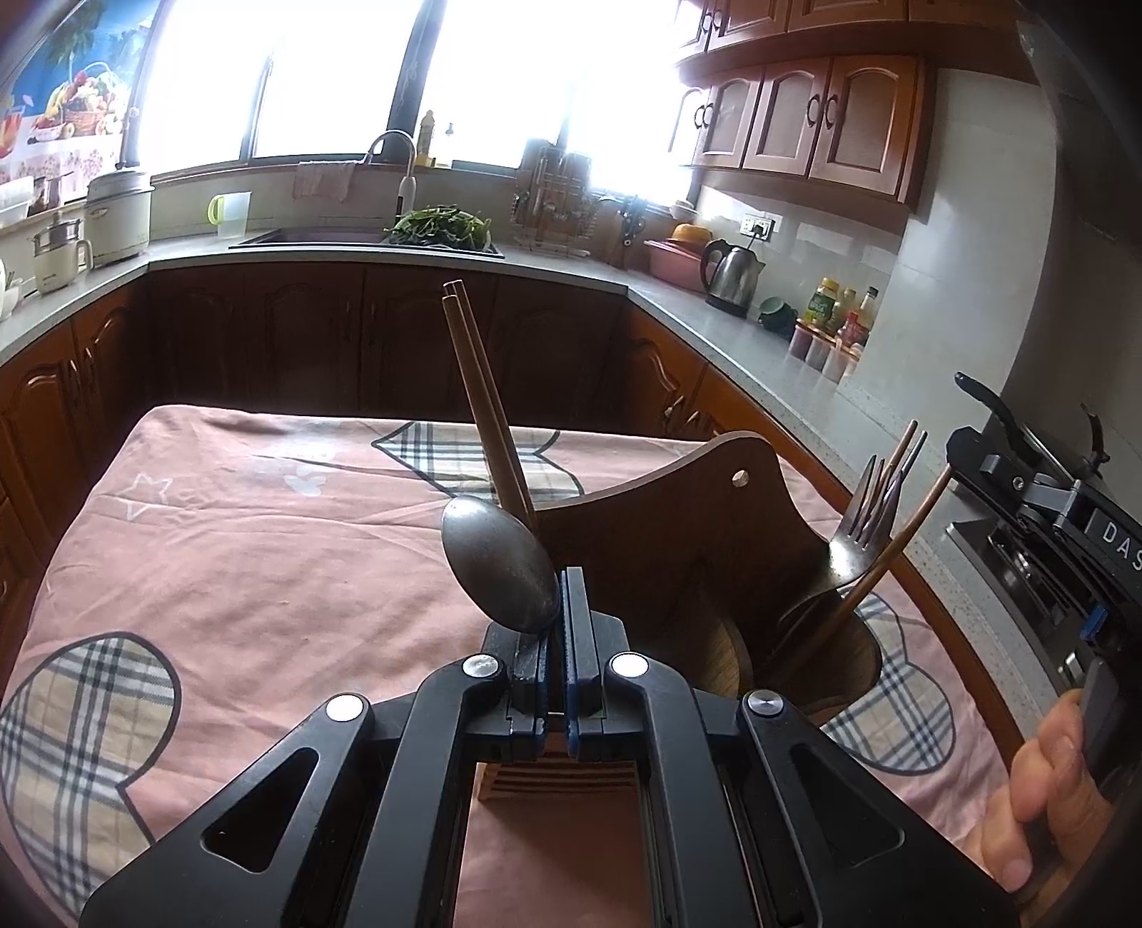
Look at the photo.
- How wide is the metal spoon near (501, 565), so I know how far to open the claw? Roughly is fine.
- 2 cm.
